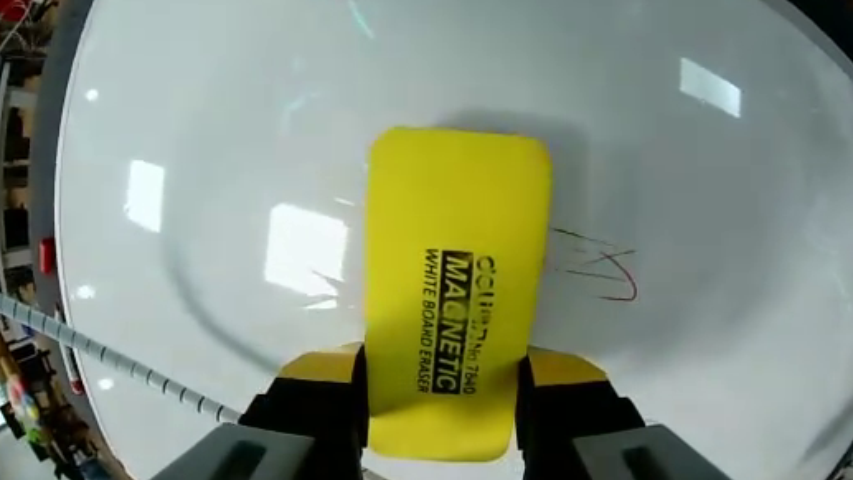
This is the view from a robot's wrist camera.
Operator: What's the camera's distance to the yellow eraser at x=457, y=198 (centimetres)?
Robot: Looks like 8.5 centimetres.
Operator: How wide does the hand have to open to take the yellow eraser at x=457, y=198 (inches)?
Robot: 1.8 inches, roughly.
